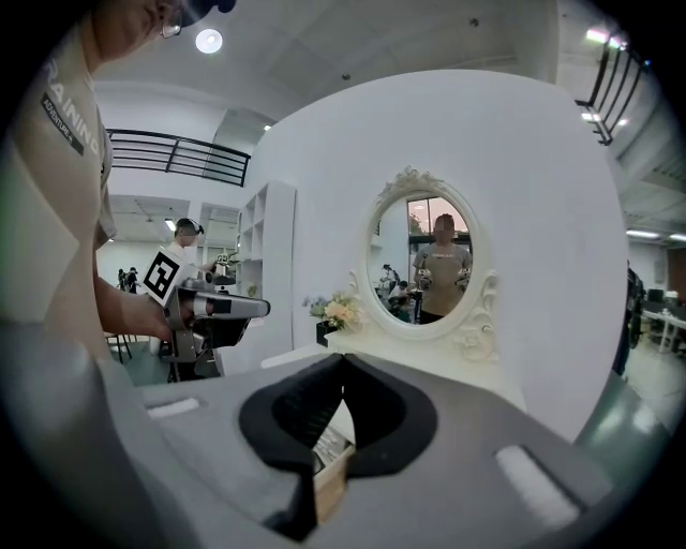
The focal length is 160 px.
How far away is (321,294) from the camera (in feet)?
3.48

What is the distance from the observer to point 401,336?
2.176ft

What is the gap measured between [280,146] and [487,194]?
2420 mm

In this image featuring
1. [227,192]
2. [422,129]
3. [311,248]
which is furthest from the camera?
[227,192]

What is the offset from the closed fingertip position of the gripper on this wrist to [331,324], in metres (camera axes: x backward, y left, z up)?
(-0.765, 0.064, -0.235)

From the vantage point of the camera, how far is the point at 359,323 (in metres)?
0.81

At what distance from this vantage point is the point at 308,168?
1.26m

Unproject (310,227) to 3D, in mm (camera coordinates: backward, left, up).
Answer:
(-1184, 259, 338)

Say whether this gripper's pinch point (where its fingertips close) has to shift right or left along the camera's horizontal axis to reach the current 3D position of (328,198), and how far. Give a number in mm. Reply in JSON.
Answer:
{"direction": "left", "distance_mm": 102}

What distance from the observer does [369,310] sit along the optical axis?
30.89 inches

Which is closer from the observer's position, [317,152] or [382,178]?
[382,178]

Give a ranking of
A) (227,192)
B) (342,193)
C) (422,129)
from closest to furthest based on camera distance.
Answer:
1. (422,129)
2. (342,193)
3. (227,192)

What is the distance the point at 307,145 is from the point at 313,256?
114.8 centimetres

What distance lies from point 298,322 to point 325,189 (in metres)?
1.05

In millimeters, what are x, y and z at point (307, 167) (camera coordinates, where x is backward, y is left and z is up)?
(-1272, 332, 931)

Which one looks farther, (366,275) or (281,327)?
(281,327)

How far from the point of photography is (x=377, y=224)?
0.79m

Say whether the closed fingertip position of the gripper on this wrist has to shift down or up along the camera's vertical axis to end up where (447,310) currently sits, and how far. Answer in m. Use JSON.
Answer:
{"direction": "down", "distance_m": 0.095}

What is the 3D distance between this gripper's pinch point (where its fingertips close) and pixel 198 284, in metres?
0.23

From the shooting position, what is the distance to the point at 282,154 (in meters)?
1.69

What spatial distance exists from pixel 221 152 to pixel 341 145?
356.2cm

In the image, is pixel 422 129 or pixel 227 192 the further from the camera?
pixel 227 192

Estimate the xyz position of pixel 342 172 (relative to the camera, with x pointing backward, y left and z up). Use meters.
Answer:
(-0.953, 0.013, 0.654)

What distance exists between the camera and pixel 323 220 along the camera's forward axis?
1.08 meters

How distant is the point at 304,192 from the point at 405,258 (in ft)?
3.40

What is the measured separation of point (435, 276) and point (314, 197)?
3.299 feet

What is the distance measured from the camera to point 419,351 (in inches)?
23.75
